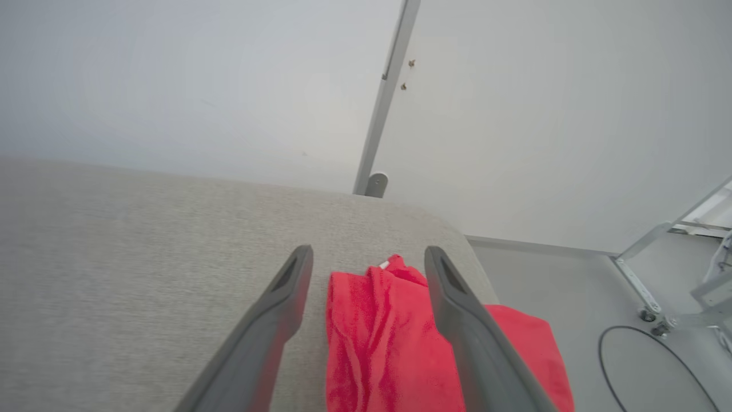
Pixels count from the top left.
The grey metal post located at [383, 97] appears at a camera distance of 0.428 m.
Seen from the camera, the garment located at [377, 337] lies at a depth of 0.178 m.
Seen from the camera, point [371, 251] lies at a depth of 0.299 m.
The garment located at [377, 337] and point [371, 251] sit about 0.129 m from each other.
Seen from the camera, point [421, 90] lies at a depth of 0.472 m.
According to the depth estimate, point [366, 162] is 0.500 m from the camera.
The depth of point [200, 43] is 0.354 m.
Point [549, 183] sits 0.647 m from the camera.
